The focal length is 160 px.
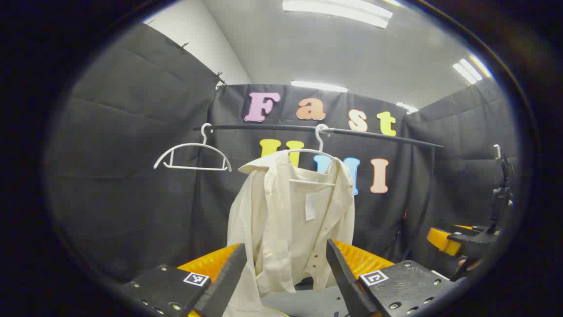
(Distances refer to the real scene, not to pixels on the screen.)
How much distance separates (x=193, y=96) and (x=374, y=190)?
1.700 metres

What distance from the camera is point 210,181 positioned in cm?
111.6

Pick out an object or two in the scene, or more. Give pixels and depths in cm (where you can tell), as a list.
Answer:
- black rail [363,134]: 44.8 cm
- empty white hanger [192,157]
- cream shirt [289,218]: 38.4 cm

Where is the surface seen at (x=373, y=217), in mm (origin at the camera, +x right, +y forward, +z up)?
(702, 958, -503)

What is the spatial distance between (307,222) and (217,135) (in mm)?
1039

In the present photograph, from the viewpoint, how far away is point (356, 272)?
7.7 centimetres

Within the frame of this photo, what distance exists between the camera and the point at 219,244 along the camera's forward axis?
1034 millimetres

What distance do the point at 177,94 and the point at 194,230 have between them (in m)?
1.254

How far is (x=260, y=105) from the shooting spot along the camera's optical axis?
50.81 inches

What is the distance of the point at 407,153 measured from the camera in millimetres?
878

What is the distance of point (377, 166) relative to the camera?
1034mm

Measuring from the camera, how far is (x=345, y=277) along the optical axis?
74 millimetres

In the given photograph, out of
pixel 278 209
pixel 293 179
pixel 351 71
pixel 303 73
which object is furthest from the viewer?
pixel 303 73

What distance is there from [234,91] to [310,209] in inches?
54.25

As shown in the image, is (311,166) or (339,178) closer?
(339,178)

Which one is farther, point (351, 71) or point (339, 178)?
point (351, 71)

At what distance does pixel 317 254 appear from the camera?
0.522 m

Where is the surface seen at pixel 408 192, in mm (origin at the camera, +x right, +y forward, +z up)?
(924, 829, -268)
